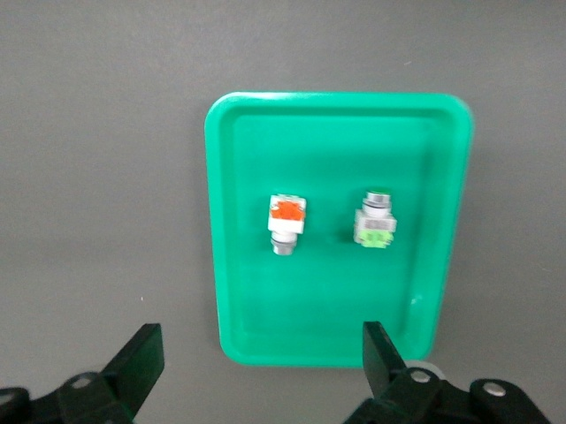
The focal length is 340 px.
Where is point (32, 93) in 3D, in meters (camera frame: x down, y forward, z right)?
(-0.130, 0.359, -0.268)

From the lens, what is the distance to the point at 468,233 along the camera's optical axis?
0.40 m

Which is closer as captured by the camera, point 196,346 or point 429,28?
point 429,28

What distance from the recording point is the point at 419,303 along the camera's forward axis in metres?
0.41

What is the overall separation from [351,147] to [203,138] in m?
0.16

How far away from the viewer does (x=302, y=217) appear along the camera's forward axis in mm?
371

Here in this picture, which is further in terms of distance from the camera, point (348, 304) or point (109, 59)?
point (348, 304)

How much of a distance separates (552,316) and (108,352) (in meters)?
0.60

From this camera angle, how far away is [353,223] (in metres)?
0.40

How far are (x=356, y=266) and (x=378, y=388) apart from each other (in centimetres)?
29.8

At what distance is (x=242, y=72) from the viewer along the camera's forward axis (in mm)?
348

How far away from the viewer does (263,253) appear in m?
0.41

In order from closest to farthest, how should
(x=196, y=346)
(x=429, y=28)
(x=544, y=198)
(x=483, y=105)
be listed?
1. (x=429, y=28)
2. (x=483, y=105)
3. (x=544, y=198)
4. (x=196, y=346)

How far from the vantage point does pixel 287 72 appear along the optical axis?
0.35 metres

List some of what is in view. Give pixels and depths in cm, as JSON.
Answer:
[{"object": "green tray", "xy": [336, 110], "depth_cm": 34.6}]

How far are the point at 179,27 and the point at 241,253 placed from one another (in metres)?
0.25

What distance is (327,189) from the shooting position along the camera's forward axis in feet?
1.27

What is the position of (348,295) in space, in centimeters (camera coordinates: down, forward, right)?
(10.1, 43.2, 8.0)
